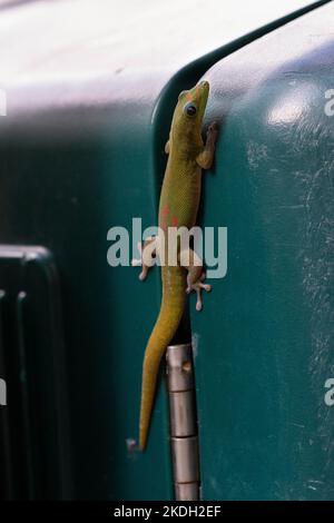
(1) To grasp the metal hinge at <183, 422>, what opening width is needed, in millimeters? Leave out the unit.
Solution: 8
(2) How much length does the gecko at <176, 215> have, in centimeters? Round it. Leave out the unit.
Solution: 11
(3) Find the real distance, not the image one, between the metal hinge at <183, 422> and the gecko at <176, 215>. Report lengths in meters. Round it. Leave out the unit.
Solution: 0.06
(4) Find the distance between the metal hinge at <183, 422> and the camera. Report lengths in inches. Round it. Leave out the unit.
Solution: 16
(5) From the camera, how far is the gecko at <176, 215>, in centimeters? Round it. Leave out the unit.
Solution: 41
